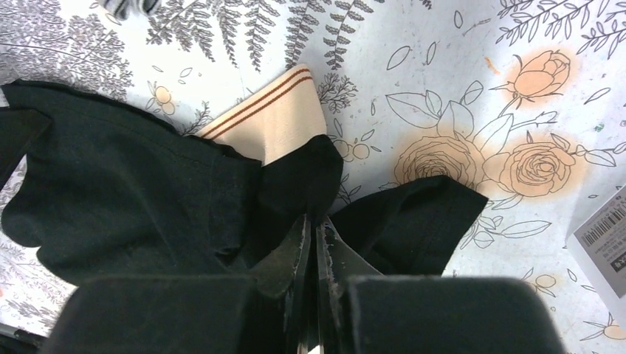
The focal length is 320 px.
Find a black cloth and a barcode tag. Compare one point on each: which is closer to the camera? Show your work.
Black cloth: at (405, 225), depth ~ 15.8 cm
Barcode tag: at (601, 234), depth ~ 12.7 cm
Depths: 12.7 < 15.8
Closer to the camera: barcode tag
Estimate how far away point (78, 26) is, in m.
0.18
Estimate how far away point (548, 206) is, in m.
0.14
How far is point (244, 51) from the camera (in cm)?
15.5
